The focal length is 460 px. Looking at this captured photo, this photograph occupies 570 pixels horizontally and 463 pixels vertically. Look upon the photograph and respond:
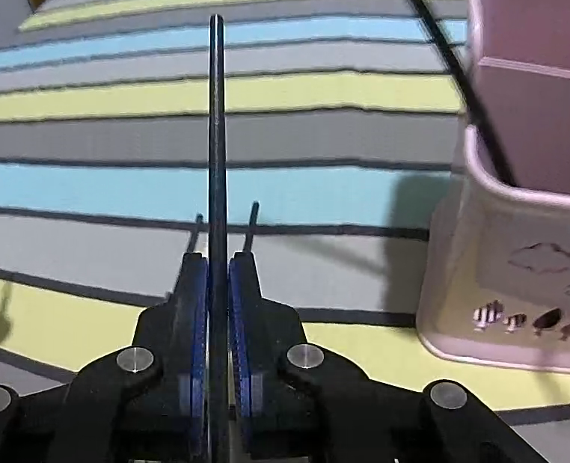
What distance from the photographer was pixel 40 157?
0.320 m

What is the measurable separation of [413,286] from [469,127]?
0.107 meters

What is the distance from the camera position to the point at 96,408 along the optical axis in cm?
6.7

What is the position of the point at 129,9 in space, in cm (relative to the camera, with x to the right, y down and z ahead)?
(-17.9, -26.0, 47.5)

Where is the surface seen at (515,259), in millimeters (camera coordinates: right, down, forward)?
(78, 12, 141)

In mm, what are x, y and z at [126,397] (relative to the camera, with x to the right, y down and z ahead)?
(-25, 29, 72)

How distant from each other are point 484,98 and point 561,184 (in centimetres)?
5.4

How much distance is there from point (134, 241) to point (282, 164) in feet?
0.337

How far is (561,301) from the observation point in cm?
15.2

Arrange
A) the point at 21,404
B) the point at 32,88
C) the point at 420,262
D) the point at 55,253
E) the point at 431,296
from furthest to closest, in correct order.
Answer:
the point at 32,88 → the point at 55,253 → the point at 420,262 → the point at 431,296 → the point at 21,404

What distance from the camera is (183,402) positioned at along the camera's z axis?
0.074 metres

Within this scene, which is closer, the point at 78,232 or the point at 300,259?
the point at 300,259

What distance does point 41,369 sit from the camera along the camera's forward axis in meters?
0.211

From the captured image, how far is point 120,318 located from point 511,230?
7.47 inches

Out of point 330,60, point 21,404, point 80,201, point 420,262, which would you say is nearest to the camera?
point 21,404

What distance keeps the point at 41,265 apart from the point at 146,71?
0.209m

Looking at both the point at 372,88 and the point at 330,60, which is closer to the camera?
the point at 372,88

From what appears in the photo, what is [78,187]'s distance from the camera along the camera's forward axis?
29.4 centimetres

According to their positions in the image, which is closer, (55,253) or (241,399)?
(241,399)

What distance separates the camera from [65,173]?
11.99 inches

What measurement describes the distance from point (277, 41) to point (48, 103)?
0.217 m

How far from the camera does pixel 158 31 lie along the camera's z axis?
1.415 ft

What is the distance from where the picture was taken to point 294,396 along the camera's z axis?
0.079 meters
